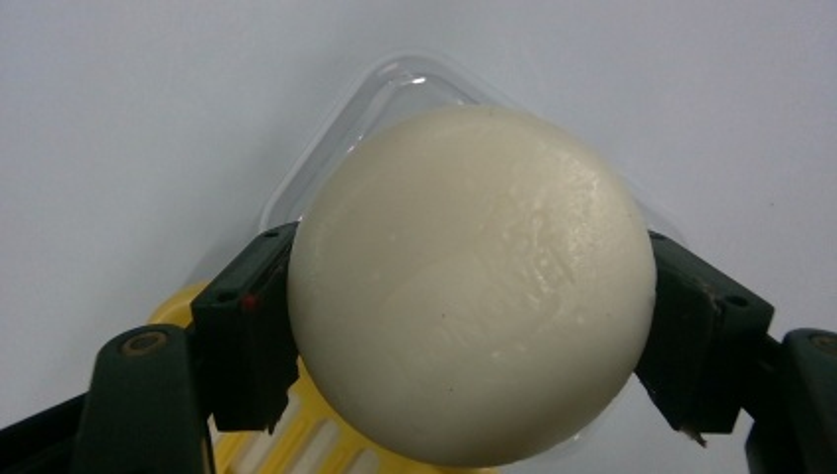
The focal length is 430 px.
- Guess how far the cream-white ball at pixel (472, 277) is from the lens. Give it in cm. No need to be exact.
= 7
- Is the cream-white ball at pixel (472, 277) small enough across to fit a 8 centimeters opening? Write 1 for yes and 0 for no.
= 1
